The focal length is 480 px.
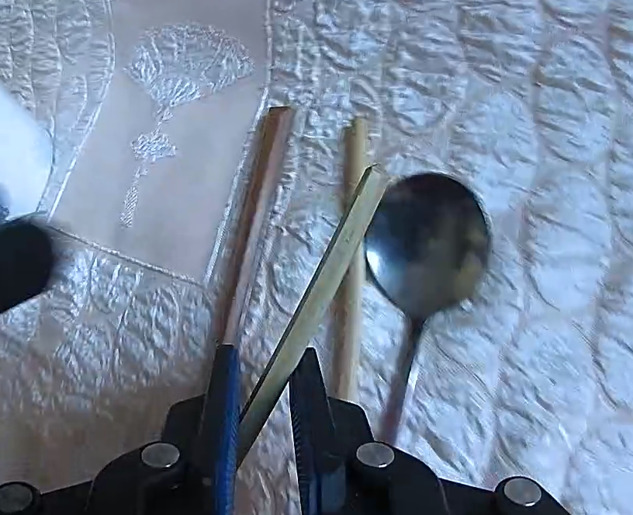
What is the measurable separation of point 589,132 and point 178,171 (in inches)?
6.11

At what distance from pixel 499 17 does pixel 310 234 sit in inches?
3.96

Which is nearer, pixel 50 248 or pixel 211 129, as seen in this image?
pixel 50 248

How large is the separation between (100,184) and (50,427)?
111mm

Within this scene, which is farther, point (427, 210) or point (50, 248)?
point (427, 210)

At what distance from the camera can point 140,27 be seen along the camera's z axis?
20.6cm

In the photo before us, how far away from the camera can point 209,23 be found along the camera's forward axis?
0.189 m

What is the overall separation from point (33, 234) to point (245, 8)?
13.7cm

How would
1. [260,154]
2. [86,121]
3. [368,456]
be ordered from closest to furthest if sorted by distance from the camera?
[368,456] → [260,154] → [86,121]

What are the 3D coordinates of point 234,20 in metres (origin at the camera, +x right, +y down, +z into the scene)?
(-0.033, -0.100, 0.184)

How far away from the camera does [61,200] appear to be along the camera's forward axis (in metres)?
0.208

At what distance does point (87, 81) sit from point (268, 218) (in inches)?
5.70

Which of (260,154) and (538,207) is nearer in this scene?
(538,207)

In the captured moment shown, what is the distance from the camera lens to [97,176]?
0.204m

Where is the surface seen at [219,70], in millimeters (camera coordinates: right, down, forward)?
(-41, -81, 193)

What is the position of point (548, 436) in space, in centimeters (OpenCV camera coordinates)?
(6.7, 5.0, 11.7)

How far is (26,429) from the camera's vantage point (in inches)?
6.76

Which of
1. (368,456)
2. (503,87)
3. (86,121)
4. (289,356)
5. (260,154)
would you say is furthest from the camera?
(86,121)

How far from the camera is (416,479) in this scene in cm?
7.6

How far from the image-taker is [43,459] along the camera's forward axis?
0.164 m

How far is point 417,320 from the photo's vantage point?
0.142m

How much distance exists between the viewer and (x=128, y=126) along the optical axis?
206mm

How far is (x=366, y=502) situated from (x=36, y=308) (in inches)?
7.09
